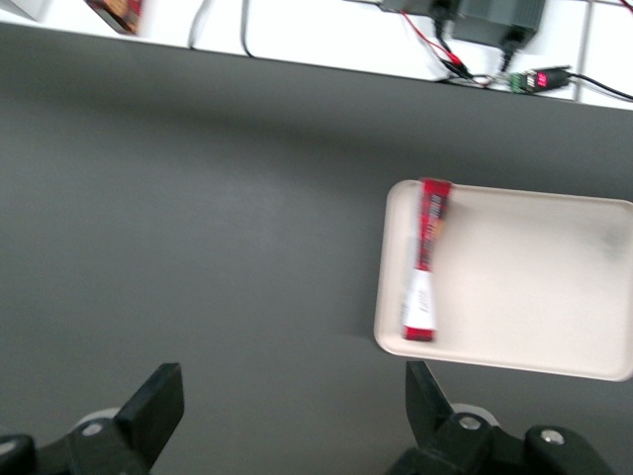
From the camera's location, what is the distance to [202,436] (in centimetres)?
60.3

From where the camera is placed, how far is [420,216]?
1.830 feet

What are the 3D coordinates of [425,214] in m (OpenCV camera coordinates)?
(0.153, -0.041, 0.553)

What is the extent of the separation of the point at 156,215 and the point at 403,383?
474 millimetres

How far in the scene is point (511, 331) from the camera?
1.879 feet

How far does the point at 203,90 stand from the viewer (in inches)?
24.78

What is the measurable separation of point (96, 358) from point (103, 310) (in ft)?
0.260

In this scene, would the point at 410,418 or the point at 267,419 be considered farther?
the point at 267,419

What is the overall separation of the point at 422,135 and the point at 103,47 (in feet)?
1.812

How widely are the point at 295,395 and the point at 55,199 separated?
51.2 cm

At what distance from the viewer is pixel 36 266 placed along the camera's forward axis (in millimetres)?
637

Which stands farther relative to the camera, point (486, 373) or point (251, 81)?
point (251, 81)

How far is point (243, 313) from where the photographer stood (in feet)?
1.994

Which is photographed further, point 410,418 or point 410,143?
point 410,143

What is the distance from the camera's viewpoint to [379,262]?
23.44 inches

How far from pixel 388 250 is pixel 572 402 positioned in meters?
0.350

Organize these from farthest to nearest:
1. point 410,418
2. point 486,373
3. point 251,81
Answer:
point 251,81 > point 486,373 > point 410,418

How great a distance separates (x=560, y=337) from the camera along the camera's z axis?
567 millimetres

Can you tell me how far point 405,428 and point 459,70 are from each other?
0.561 m

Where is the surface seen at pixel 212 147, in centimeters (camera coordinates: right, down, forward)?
(-17.5, -15.4, 62.4)

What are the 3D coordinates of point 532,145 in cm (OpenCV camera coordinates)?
(32.8, -14.9, 58.7)

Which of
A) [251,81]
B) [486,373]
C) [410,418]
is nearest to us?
[410,418]

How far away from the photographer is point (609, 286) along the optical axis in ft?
1.858
